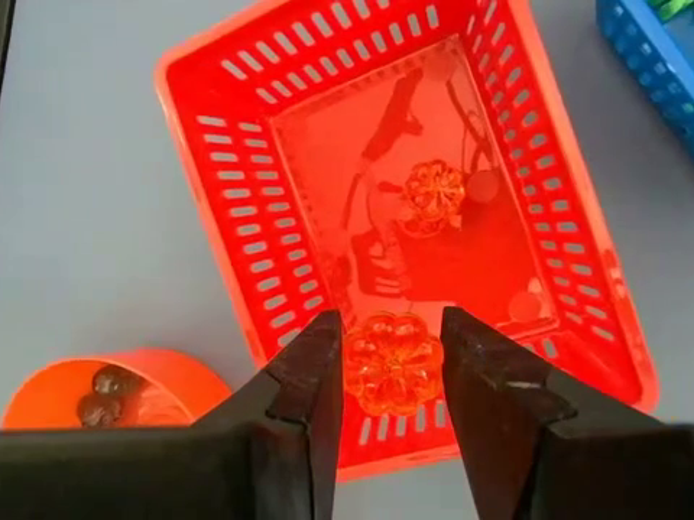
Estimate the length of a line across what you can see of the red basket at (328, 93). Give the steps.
Real size ≈ 11.3 cm
Edges: (228, 285), (582, 161)
Size in pixels = sqrt((582 - 228)^2 + (285 - 161)^2) = 375 px
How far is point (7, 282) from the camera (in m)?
0.258
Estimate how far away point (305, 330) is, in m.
0.093
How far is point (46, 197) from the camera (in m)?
0.245
